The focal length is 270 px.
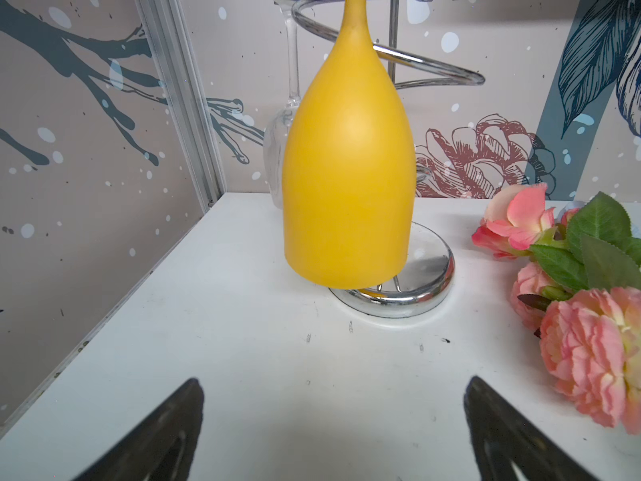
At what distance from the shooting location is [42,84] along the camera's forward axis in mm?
270

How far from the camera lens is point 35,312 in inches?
10.82

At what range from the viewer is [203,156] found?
1.581 feet

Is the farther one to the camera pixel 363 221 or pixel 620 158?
pixel 620 158

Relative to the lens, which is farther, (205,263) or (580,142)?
(580,142)

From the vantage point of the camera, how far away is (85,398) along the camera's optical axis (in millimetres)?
219

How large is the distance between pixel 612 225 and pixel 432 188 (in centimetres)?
27.5

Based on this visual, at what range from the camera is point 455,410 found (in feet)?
0.632

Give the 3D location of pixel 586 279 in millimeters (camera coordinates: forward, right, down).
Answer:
(217, 222, 31)

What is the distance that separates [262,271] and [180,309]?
0.089 meters

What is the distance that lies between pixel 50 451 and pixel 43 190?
8.56 inches

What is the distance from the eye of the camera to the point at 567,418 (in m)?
0.185

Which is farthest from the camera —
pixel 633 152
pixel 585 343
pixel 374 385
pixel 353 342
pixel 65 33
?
pixel 633 152

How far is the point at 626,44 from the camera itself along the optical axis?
33.7 cm

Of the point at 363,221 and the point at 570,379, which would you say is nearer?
the point at 363,221

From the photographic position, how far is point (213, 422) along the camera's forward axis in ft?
0.650

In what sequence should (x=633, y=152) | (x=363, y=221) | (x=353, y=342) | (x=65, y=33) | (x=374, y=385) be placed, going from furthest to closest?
(x=633, y=152) → (x=65, y=33) → (x=353, y=342) → (x=374, y=385) → (x=363, y=221)

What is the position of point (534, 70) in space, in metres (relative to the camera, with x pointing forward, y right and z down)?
(0.368, 0.305, -0.227)

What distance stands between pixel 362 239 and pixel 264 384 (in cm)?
14.7

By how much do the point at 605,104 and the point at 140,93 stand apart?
66.3 centimetres

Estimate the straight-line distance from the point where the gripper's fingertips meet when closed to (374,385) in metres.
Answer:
0.133

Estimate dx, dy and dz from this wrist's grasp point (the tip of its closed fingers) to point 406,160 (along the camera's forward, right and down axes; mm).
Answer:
(39, 40, -87)

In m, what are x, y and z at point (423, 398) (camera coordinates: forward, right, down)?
(0.200, 0.077, 0.110)

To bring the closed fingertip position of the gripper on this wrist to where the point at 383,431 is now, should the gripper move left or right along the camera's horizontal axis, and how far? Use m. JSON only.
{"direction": "right", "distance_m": 0.040}

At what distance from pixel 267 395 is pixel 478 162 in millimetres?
449

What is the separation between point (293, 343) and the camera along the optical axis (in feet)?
0.797

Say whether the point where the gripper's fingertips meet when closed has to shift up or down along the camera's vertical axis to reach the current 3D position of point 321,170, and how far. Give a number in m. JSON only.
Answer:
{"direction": "up", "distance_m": 0.080}
